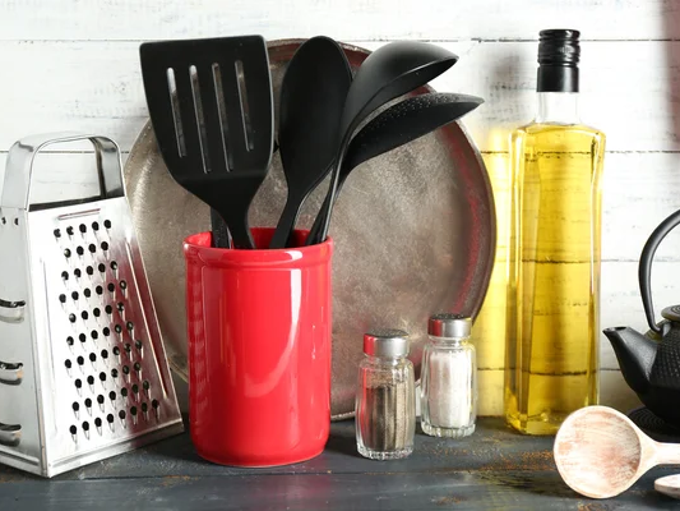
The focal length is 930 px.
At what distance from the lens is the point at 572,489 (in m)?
0.85

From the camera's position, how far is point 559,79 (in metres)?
0.95

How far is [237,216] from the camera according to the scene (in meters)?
0.89

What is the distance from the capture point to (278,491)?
848mm

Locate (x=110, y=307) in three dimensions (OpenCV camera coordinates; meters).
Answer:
(-0.23, 0.05, 0.94)

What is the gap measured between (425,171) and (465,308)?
6.3 inches

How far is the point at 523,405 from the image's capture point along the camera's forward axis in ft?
3.32

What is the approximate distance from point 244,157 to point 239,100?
5 cm

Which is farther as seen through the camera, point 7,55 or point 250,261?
point 7,55

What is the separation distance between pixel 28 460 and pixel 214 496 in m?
0.19

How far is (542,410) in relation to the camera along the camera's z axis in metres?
1.01

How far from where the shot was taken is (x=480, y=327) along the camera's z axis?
108 cm

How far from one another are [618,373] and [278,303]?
46 centimetres

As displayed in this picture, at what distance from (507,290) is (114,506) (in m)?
0.49

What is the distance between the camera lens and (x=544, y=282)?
99 centimetres

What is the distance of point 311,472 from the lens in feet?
2.95

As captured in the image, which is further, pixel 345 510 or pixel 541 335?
pixel 541 335

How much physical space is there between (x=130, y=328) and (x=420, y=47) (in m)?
0.41

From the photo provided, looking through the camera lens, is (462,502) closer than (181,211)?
Yes

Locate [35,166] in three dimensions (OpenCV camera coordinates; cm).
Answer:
(-34, -10, 104)

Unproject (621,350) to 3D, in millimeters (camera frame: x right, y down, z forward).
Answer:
(284, 96, 926)
